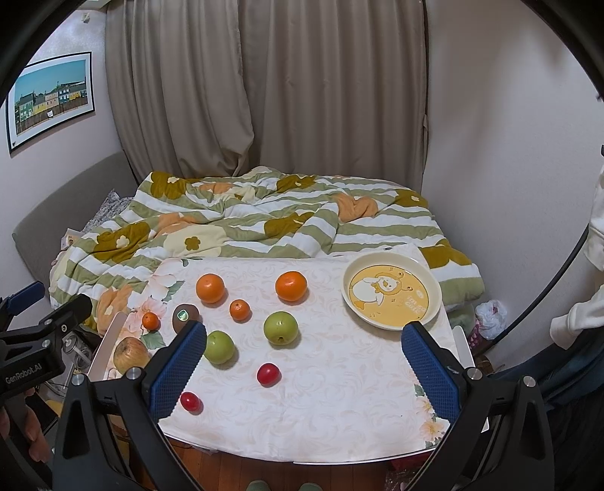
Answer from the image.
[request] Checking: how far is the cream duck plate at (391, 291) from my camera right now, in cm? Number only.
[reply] 43.2
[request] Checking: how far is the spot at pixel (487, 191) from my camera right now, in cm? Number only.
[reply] 70.8
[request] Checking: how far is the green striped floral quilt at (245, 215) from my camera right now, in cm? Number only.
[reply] 100.6
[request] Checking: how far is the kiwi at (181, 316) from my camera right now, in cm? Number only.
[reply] 35.6
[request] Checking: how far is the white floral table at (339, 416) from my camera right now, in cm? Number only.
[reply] 26.5
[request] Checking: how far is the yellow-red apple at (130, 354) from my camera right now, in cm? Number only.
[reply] 27.1
